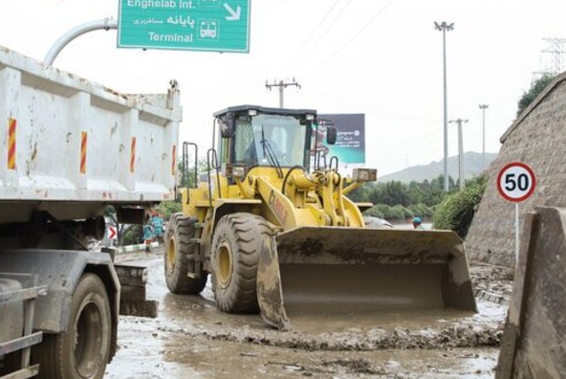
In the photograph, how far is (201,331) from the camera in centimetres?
824

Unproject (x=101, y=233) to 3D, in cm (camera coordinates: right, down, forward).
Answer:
(-164, 39, 657)

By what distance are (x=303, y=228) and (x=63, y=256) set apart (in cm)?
383

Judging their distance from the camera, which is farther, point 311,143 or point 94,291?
point 311,143

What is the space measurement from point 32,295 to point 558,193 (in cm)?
1488

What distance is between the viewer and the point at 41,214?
5790 mm

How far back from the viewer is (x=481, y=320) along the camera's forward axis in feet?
29.7

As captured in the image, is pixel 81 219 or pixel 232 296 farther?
pixel 232 296

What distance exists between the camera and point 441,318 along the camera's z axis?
29.8ft

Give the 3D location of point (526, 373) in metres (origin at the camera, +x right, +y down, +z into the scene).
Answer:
(0.92, 0.70, 2.87)

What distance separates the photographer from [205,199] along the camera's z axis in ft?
38.5

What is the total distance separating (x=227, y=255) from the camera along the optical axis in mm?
9803

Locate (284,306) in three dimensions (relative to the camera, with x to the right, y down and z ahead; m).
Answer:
(0.01, 1.40, 8.84)

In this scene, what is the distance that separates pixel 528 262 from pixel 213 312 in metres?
7.20

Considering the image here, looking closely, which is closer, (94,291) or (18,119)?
(18,119)

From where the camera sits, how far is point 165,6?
1518cm

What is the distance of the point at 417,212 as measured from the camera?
151ft

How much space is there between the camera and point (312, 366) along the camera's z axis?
670cm

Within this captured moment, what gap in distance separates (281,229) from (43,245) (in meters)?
4.16

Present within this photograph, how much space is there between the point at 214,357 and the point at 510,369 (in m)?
4.36

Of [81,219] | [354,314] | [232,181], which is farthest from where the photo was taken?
[232,181]

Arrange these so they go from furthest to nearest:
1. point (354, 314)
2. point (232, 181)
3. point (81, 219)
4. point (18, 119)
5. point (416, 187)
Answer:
point (416, 187), point (232, 181), point (354, 314), point (81, 219), point (18, 119)

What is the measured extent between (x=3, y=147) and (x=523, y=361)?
3.14 meters
